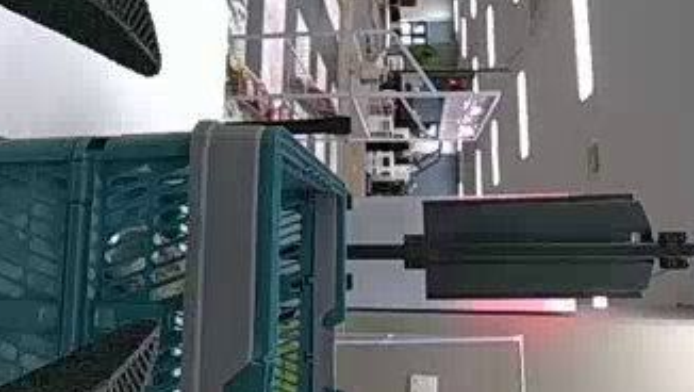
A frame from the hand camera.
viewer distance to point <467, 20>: 22 feet
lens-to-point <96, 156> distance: 1 foot
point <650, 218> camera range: 10 feet
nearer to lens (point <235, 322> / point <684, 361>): point <235, 322>
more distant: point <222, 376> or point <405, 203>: point <405, 203>
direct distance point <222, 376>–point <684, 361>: 8 feet
